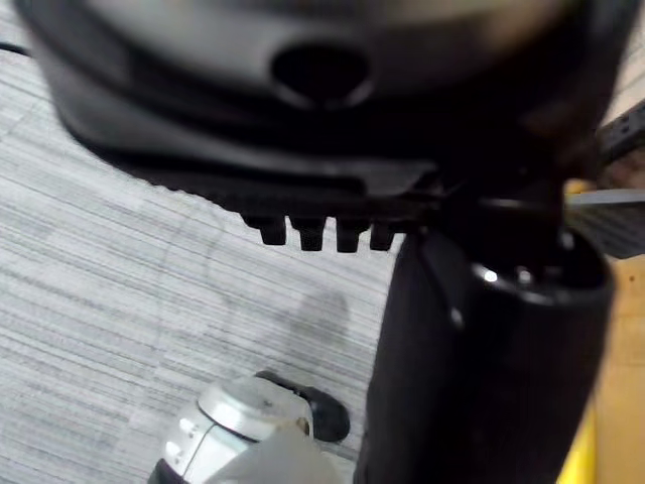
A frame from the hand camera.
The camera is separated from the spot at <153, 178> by fifty-four millimetres.
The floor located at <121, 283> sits five hundred fifty-six millimetres from the camera.
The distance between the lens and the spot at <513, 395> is forty-four millimetres.
